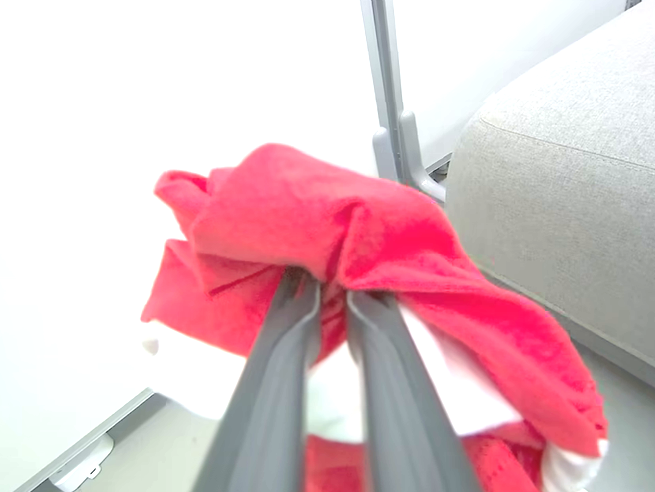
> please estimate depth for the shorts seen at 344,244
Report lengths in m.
0.086 m.
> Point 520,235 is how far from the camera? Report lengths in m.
0.475 m.
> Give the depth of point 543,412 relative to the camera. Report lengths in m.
0.090 m.
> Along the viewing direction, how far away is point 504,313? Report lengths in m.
0.096 m.
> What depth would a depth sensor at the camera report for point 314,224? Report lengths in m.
0.085 m.
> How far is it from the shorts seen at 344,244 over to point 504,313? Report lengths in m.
0.045 m.
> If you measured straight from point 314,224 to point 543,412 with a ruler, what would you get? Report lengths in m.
0.070 m.
